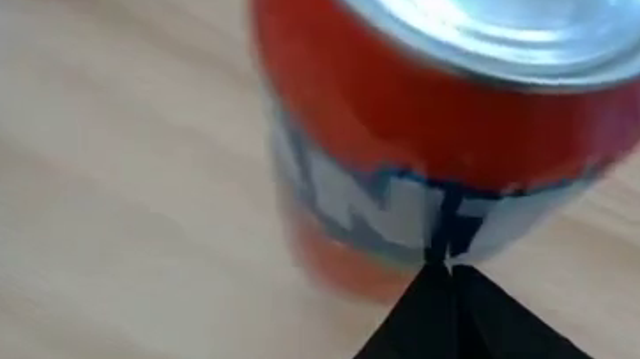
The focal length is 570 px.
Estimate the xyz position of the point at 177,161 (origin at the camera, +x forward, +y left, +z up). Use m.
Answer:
(0.182, 0.042, 0.005)

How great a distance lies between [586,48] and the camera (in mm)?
63

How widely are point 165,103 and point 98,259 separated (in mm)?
52

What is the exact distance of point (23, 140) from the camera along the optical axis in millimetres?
185

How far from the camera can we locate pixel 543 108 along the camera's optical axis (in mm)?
65

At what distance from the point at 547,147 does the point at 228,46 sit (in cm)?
14.5

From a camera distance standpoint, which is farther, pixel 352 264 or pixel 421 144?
pixel 352 264

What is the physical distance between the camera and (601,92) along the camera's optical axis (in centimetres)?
6.3

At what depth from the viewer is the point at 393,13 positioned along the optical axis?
6.5cm

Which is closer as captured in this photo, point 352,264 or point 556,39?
point 556,39

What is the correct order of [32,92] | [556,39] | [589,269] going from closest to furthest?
[556,39] → [589,269] → [32,92]

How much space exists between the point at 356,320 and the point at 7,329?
0.094m

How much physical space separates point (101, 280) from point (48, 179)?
3.6 cm

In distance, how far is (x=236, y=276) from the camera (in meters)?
0.169

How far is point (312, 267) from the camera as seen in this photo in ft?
0.554

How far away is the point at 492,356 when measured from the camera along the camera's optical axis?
68 millimetres

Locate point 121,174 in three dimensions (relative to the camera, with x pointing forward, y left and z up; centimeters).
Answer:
(18.1, 5.8, 0.1)

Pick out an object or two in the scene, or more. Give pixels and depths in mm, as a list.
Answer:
- orange can (478, 82): 64 mm
